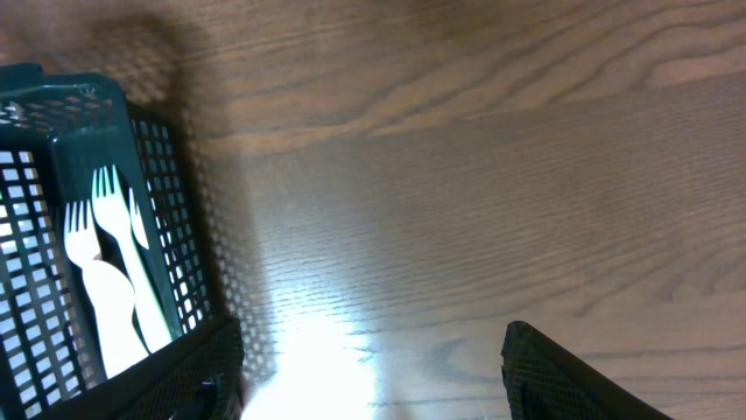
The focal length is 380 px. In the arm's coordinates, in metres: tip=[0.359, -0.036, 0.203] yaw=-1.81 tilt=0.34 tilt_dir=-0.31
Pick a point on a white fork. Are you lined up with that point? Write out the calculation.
White fork: at (110, 292)
Where the gripper would land: (364, 228)
Offset right in the picture ~ -0.202 m
Offset up in the picture ~ -0.051 m
Picture right, in the arm's axes = (cos(yaw), sin(yaw)) = (cos(-1.81), sin(-1.81)) = (-0.237, -0.972)
Picture up, in the arm's axes = (-sin(yaw), cos(yaw)) = (0.972, -0.237)
Move = offset right * picture right + offset up * picture up = -0.202 * (-0.237, -0.972) + (-0.051) * (0.972, -0.237) = (-0.002, 0.208) m
Goal = tip + move = (0.359, -0.036) + (-0.002, 0.208) = (0.357, 0.172) m
Distance to move = sqrt((-0.002)**2 + 0.208**2) = 0.208 m
Lined up (within 0.02 m)? 0.208 >= 0.02, so no
